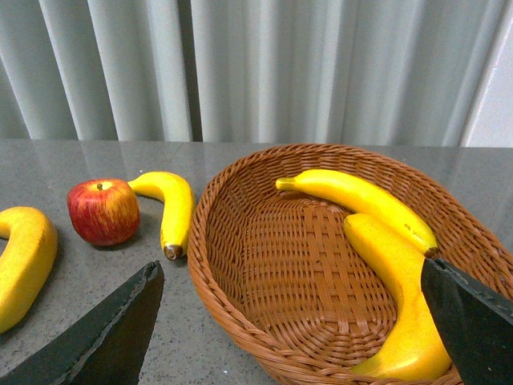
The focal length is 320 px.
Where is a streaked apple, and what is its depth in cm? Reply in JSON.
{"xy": [102, 204], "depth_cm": 32.6}
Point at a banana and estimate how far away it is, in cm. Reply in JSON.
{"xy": [27, 258], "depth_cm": 29.2}
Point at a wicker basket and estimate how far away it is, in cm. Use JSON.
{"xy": [278, 276], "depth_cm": 30.1}
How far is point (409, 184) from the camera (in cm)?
37.0
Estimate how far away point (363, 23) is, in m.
0.57
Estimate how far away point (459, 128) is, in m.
0.62
